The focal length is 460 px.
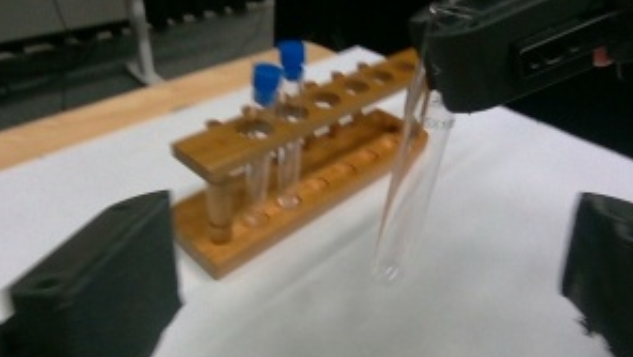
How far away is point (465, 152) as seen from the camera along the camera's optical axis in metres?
0.43

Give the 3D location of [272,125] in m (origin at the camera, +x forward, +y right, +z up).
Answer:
(0.282, -0.026, 0.032)

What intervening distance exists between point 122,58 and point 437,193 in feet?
6.38

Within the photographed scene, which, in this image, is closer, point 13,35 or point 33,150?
point 33,150

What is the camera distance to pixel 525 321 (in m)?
0.28

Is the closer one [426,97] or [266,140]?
[426,97]

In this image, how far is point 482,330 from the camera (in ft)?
0.89

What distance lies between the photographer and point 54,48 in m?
2.03

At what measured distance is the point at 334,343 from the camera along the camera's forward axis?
0.26 metres

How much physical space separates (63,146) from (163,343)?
262 millimetres

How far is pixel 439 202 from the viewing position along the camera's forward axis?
1.211 feet

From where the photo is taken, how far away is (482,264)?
316mm

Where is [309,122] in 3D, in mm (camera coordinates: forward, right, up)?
(287, -4, 34)

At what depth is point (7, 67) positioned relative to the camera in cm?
186.6

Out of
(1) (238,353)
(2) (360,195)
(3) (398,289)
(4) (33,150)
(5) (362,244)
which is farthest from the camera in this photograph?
(4) (33,150)

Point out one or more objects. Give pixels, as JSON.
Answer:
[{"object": "wooden rack", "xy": [302, 157]}]

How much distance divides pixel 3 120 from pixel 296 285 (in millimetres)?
1660
